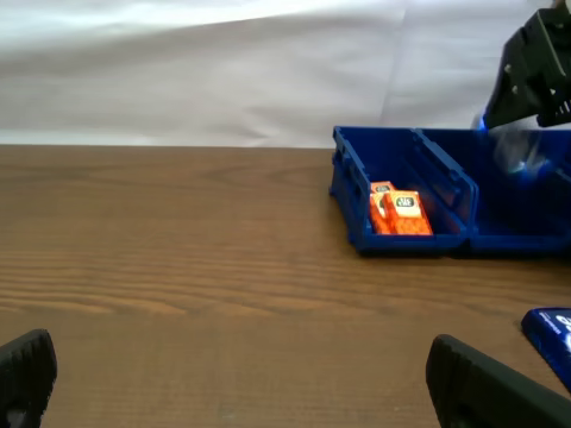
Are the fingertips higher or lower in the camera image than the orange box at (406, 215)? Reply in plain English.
The fingertips are lower in the camera image.
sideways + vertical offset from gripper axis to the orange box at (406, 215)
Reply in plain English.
Aligning the claw with the orange box at (406, 215) in the gripper's frame takes 15.4 cm to the right and 9.7 cm down.
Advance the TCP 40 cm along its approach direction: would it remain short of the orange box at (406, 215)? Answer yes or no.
No.
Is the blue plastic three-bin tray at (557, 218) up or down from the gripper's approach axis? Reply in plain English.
In the gripper's own frame, pointing straight at the blue plastic three-bin tray at (557, 218) requires the gripper to move down.
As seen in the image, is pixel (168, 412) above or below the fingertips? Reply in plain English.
Pixel (168, 412) appears below the fingertips in the image.
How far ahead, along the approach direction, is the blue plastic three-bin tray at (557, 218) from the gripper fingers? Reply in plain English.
Looks like 27.5 cm.
